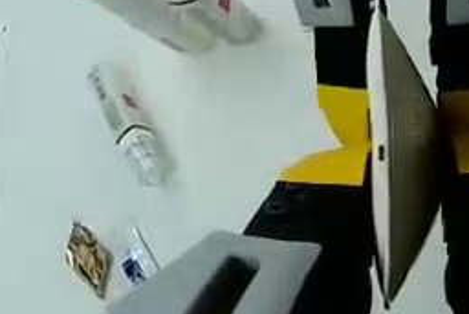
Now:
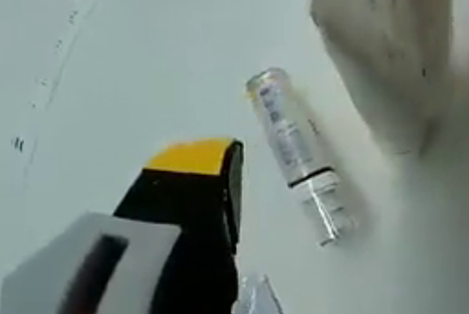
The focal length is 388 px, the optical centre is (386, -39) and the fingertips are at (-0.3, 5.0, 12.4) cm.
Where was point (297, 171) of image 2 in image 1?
[118, 133]
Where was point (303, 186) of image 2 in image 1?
[122, 142]
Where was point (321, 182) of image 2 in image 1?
[130, 137]
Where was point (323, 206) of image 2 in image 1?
[133, 153]
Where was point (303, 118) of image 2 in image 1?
[118, 92]
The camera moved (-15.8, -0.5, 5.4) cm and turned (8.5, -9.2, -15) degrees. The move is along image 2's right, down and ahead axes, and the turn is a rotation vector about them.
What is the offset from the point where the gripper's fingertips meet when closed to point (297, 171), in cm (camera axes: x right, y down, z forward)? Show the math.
Match in image 1: (118, 133)
Lens distortion: too large to triangulate
Depth ~ 19.7 cm
Right of the camera ~ -5.1 cm
Down from the camera ~ 12.2 cm
From the fingertips = (right, down, depth) - fingertips = (-5.1, 12.2, 19.7) - (-0.3, 5.0, 12.4) = (-4.8, 7.2, 7.3) cm
Between the fingers? no
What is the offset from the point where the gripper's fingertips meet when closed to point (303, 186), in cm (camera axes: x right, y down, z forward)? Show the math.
Match in image 1: (122, 142)
Lens distortion: too large to triangulate
Depth ~ 19.2 cm
Right of the camera ~ -4.8 cm
Down from the camera ~ 12.9 cm
From the fingertips = (right, down, depth) - fingertips = (-4.8, 12.9, 19.2) - (-0.3, 5.0, 12.4) = (-4.5, 7.9, 6.8) cm
Between the fingers? no
